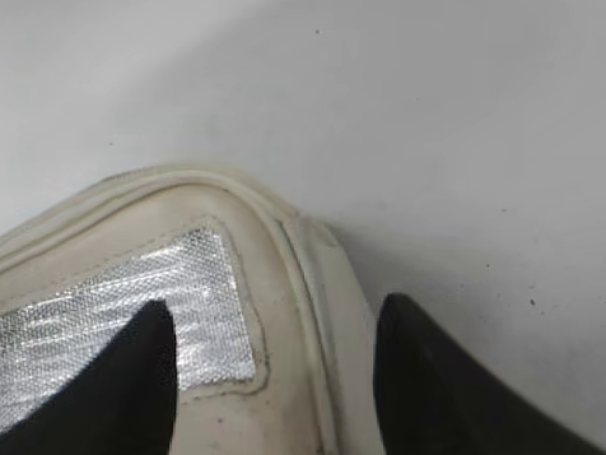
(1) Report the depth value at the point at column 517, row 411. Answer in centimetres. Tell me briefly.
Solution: About 8.1 cm from the camera.
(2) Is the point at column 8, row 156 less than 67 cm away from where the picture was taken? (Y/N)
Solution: Y
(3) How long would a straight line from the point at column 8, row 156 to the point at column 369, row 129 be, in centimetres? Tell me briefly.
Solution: Somewhere around 19.5 cm.
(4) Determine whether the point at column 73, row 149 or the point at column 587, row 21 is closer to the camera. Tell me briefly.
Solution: It looks like the point at column 587, row 21 is nearer.
